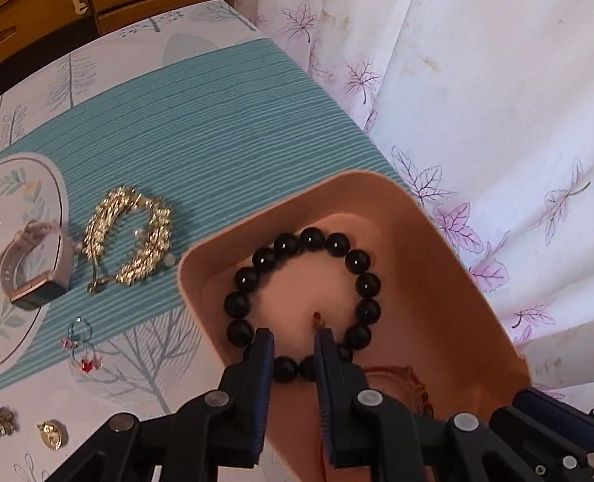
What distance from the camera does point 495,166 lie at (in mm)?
287

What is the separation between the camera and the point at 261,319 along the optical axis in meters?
0.176

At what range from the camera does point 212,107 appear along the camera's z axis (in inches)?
9.57

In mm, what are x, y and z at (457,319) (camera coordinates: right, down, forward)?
(99, 48, 172)

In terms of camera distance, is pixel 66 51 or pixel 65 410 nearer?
pixel 65 410

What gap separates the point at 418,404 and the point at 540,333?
8.54 inches

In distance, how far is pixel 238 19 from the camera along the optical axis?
315 millimetres

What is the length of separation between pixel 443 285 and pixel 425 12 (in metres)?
0.248

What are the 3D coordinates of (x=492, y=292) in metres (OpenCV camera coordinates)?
(0.212, 0.054, 0.291)

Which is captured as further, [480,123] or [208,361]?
[480,123]

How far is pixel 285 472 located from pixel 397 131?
35.7 cm

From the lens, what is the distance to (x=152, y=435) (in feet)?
0.217

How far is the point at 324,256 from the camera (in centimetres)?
19.5

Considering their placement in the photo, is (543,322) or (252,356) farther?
(543,322)

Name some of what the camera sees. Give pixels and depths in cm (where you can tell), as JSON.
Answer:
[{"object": "pink tray", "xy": [458, 299], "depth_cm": 16.6}, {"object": "black bead bracelet", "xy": [303, 299]}]

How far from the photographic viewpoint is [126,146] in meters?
0.219

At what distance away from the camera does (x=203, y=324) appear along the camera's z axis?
0.131m

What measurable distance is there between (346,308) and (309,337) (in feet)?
0.094
